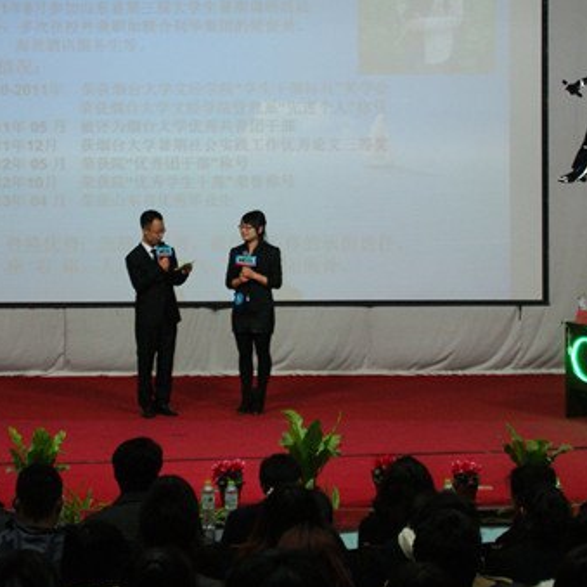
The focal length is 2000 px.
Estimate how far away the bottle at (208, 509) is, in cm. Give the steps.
Edge pixels: (207, 479), (209, 540)
Real span ≈ 28.6 cm
Apparent span = √((209 - 207)² + (540 - 479)²) = 61 px
Depth = focal length × real span / apparent span = 2000 × 28.6 / 61 = 937.7 cm
